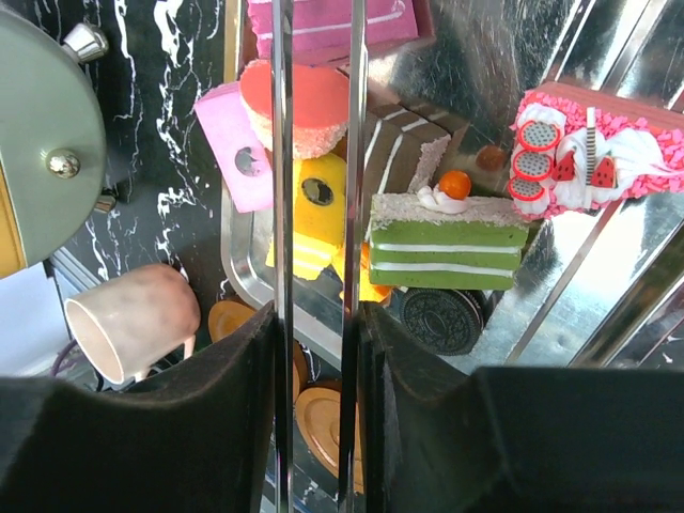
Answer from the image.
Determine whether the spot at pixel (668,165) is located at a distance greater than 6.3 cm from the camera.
Yes
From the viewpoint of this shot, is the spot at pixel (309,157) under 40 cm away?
Yes
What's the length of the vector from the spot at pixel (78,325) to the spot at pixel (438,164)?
~37.0 cm
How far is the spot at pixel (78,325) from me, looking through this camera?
~39.4 cm
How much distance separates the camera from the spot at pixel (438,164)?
~19.9 cm
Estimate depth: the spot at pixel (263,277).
~32.9 cm
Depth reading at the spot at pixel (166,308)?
~37.6 cm
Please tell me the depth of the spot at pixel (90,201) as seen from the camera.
~37.4 cm
